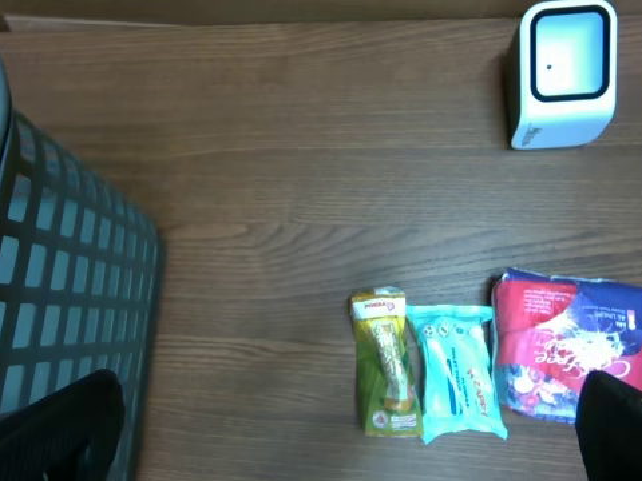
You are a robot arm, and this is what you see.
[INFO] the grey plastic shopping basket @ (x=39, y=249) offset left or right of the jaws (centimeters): left by 18
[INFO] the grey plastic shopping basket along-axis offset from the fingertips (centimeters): 16
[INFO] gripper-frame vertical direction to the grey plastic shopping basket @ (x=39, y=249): down
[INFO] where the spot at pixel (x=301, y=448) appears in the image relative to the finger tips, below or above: below
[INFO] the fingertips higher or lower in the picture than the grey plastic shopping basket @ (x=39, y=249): lower
